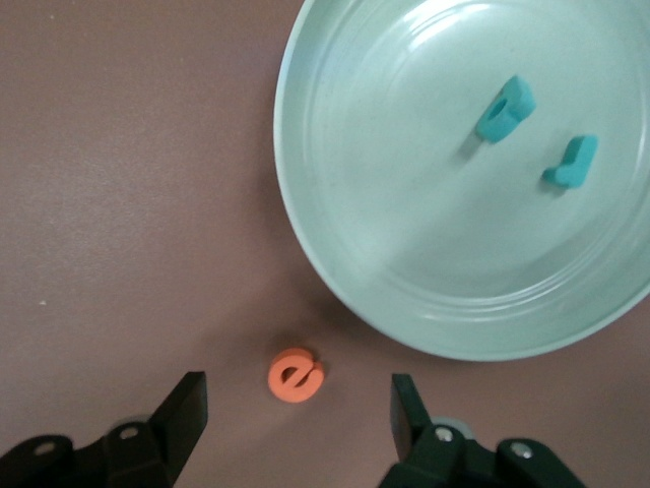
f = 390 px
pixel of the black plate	Can't see any black plate.
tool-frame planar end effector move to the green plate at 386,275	0.039 meters to the right and 0.043 meters up.
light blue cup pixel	Not in this picture.
